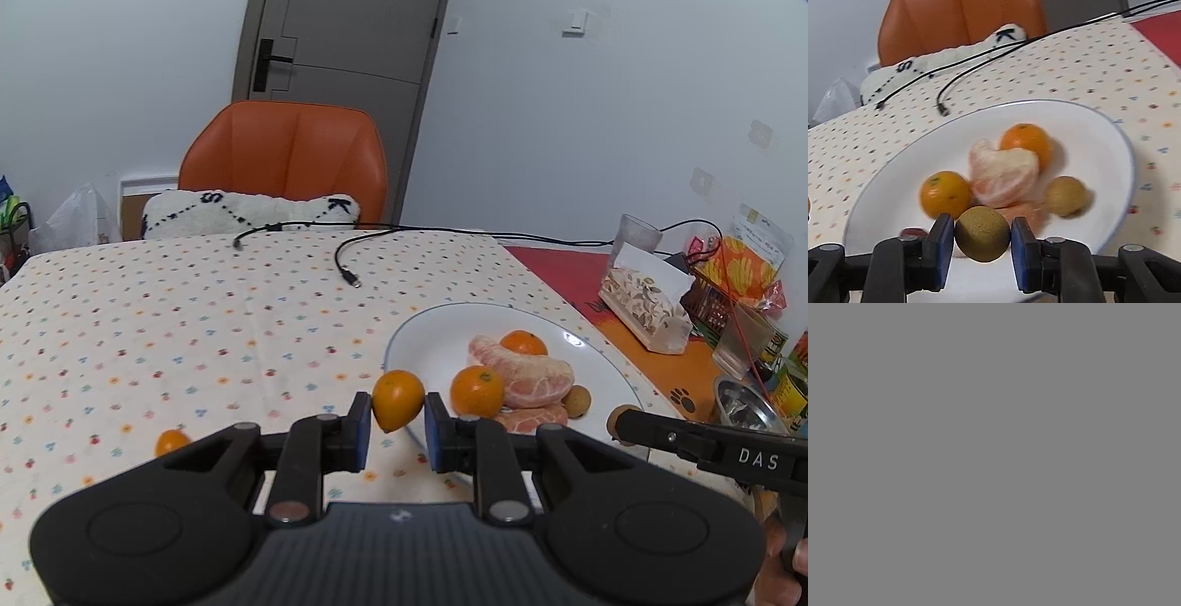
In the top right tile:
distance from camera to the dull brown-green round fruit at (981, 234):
5 inches
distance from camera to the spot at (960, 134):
13 inches
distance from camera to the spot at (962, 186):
10 inches
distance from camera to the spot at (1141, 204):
9 inches
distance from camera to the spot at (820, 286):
3 inches
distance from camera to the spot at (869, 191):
11 inches
